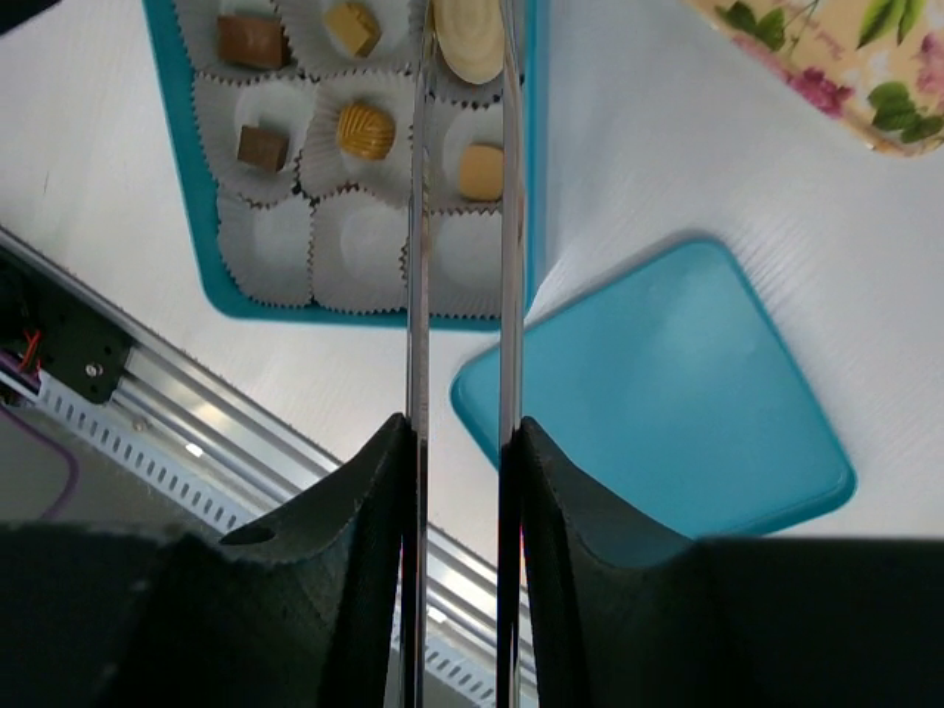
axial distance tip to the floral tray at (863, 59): 0.18 m
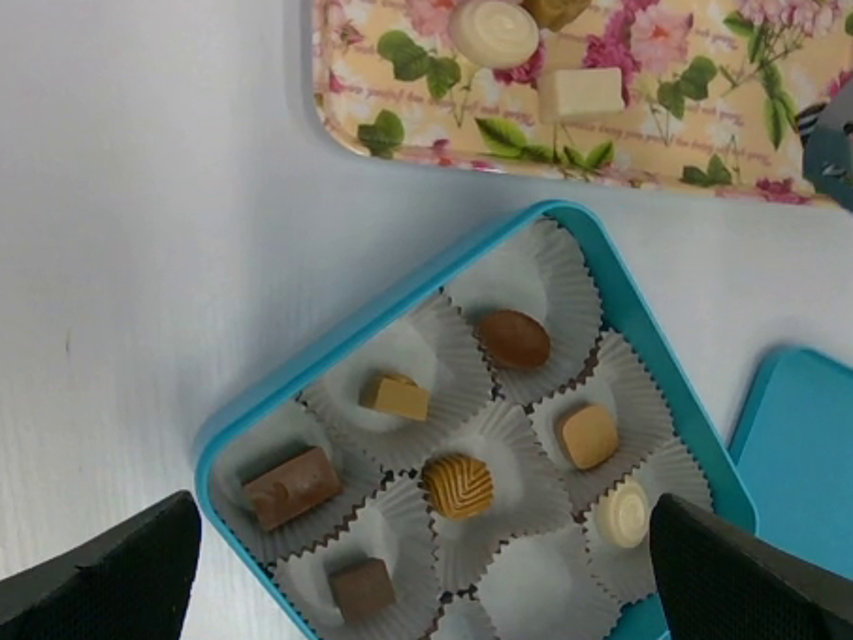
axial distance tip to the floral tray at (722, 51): 0.28 m
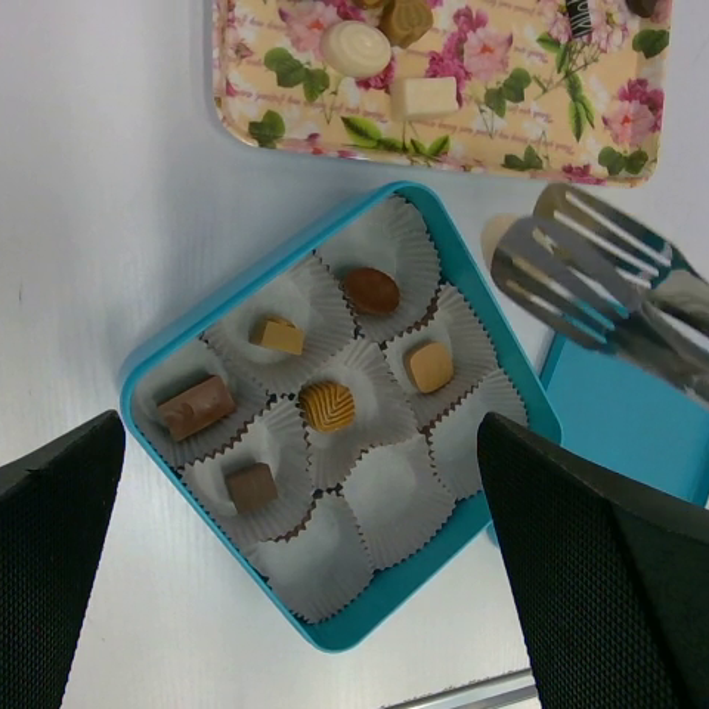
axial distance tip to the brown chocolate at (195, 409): 0.09 m
